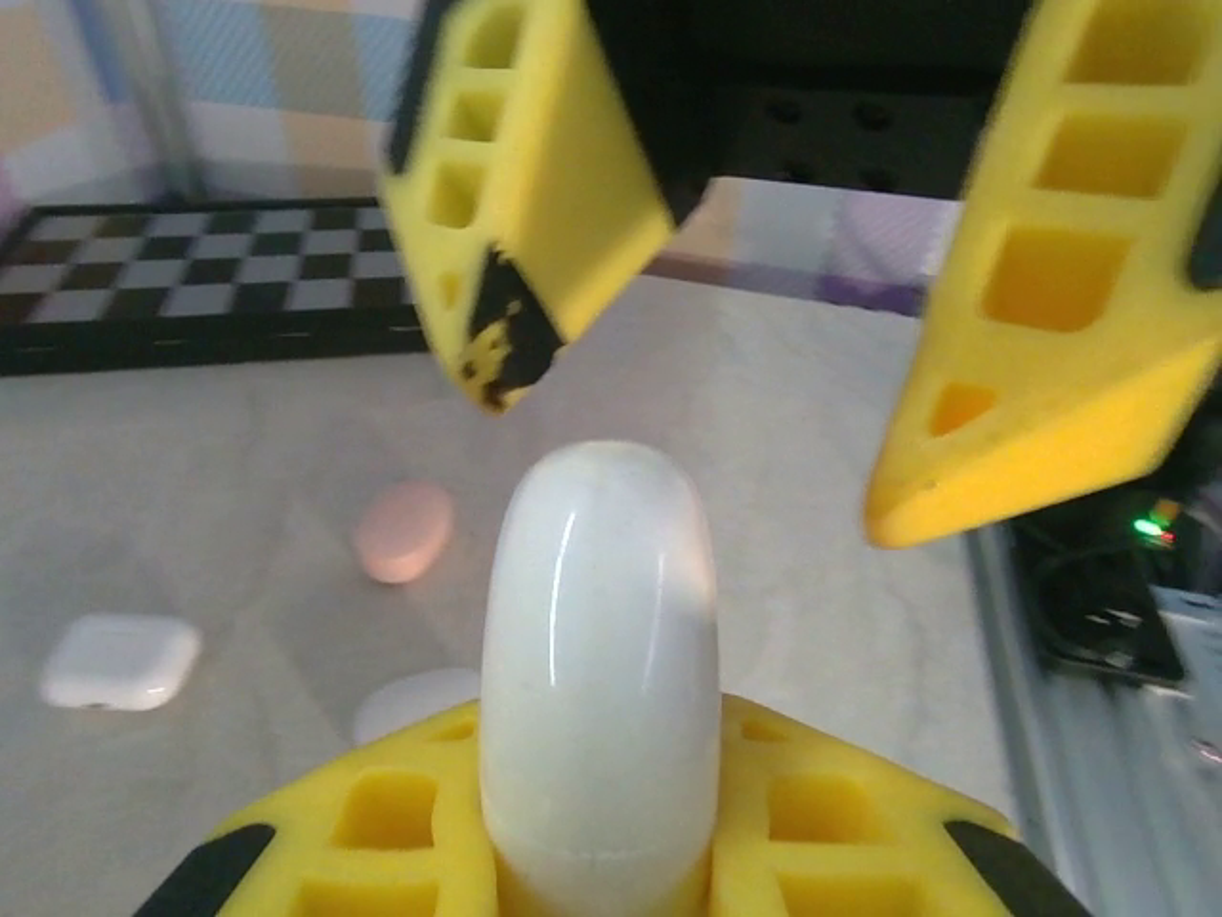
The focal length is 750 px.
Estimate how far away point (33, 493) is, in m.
0.42
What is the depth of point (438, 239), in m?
0.11
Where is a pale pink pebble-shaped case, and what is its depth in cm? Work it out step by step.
Position in the image: (405, 530)
Edge pixels: (370, 576), (437, 487)
Span in the image = √((437 - 370)² + (576 - 487)²) = 111 px
Real span ≈ 5.9 cm
Distance = focal length × real span / span in the image = 750 × 5.9 / 111 = 39.9 cm
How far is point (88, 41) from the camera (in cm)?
64.7
